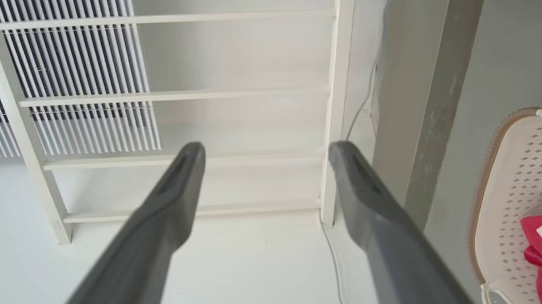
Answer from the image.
What's the depth of point <370, 240> in this frame? No need to be exact.
=> 83 millimeters.
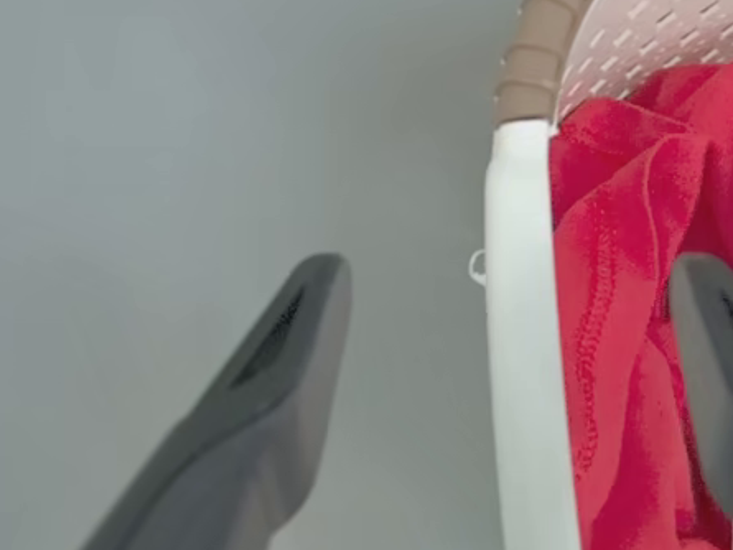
What's the depth of point <730, 61> in this frame? No need to be exact.
=> 207 millimeters.
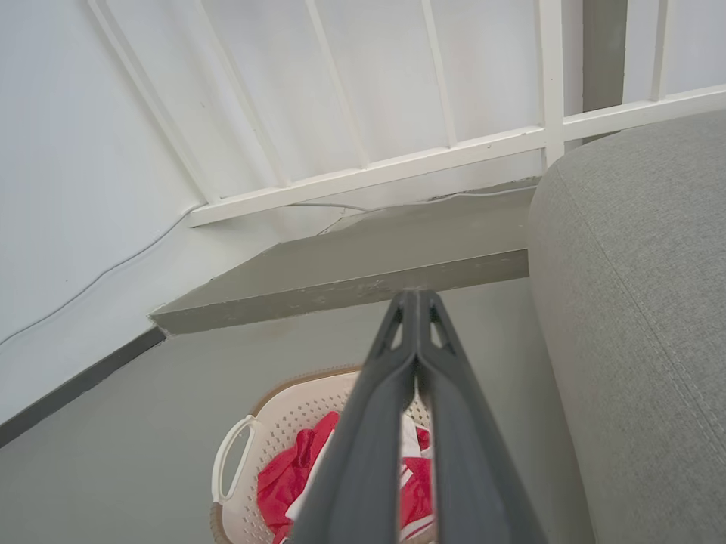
What's the depth of point <643, 334> in this frame? No need to be exact.
=> 229 millimeters.
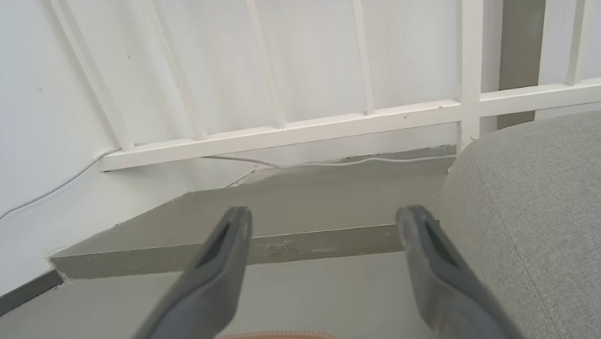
What's the depth of point <303, 85> in this frame? No need to be exact.
=> 1045 millimeters.
